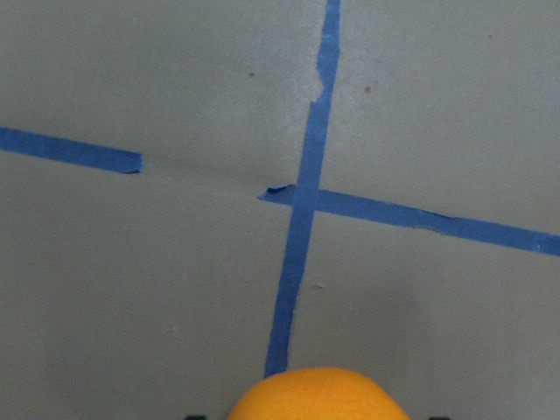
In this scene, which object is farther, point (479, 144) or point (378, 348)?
point (479, 144)

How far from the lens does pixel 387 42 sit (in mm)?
197

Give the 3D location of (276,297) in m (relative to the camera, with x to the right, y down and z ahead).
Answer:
(-0.002, 0.037, 0.170)

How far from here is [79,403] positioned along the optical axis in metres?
0.155

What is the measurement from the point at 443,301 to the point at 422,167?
0.200 ft

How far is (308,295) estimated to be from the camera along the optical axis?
17.2cm

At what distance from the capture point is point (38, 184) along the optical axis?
6.59 inches

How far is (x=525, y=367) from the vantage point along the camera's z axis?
0.582 feet

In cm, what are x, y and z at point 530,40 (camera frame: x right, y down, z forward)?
(12.8, -8.6, 20.7)

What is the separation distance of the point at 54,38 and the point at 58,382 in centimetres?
14.5

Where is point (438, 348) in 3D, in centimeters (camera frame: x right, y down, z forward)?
(6.8, 6.0, 17.5)

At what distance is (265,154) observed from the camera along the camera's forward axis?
0.180 metres

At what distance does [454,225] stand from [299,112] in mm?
88

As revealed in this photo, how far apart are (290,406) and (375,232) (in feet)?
0.267

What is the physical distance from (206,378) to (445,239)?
12.0 cm

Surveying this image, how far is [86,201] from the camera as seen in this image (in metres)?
0.168

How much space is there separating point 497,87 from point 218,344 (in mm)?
179

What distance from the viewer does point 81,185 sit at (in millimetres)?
169

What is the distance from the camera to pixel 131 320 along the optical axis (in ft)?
0.533
